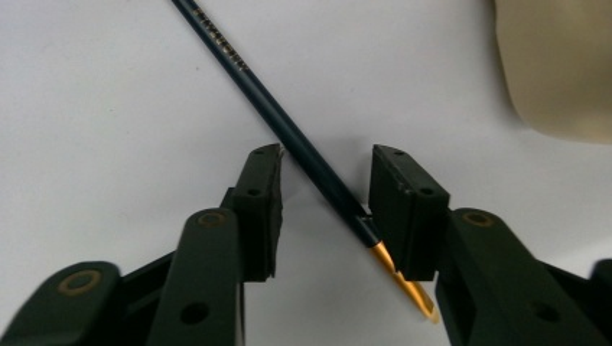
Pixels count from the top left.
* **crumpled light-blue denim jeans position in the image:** no crumpled light-blue denim jeans in view
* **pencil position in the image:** <289, 133>
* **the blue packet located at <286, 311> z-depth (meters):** no blue packet in view
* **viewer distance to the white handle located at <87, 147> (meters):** not in view
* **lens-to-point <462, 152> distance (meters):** 0.113
